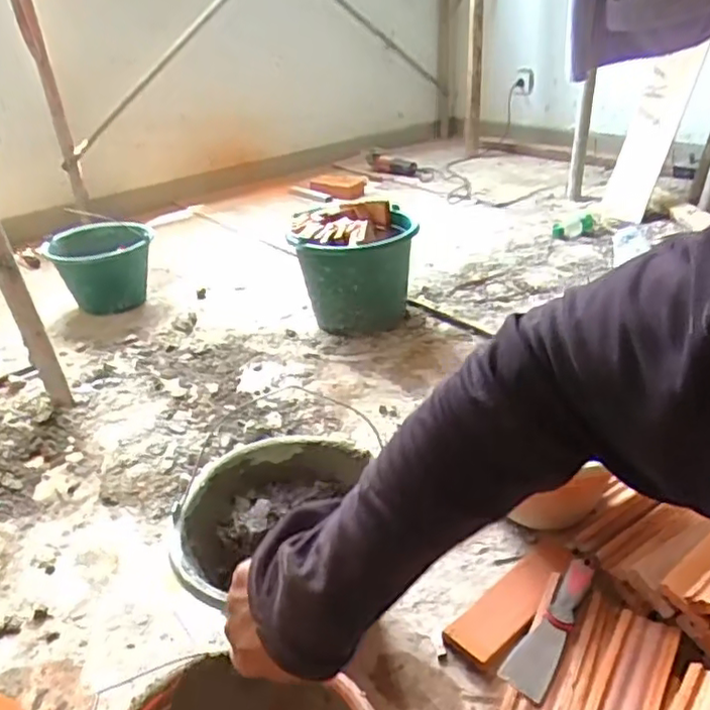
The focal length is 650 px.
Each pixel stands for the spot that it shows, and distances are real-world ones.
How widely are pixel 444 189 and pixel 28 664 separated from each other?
2.010 meters

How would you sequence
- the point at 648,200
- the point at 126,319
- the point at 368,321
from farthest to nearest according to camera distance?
the point at 648,200
the point at 126,319
the point at 368,321

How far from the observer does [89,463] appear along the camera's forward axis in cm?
114.4

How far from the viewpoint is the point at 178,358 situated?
4.778 feet

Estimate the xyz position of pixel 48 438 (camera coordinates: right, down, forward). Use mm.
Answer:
(-566, 154, 1207)

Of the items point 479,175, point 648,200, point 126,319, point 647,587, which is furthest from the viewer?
point 479,175

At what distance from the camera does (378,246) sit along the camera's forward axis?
1.378m

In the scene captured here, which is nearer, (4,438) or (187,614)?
(187,614)

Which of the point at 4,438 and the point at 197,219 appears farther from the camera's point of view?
the point at 197,219

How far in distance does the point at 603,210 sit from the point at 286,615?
1.893 m

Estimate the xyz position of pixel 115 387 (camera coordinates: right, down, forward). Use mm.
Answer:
(-499, 68, 1358)

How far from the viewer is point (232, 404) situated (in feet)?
4.176

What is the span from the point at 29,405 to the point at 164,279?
635mm

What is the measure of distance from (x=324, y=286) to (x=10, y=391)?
2.313ft

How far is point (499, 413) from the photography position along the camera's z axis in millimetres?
385

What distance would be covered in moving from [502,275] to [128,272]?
945 mm

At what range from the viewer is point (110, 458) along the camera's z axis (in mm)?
1151

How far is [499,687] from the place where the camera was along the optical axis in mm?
719

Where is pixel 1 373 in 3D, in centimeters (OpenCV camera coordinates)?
(-79.0, 4.2, 145.7)

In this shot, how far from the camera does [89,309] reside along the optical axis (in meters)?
1.716

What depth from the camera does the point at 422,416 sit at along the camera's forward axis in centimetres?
40.9

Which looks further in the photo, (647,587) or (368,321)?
(368,321)

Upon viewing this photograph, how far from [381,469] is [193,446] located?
0.779 metres
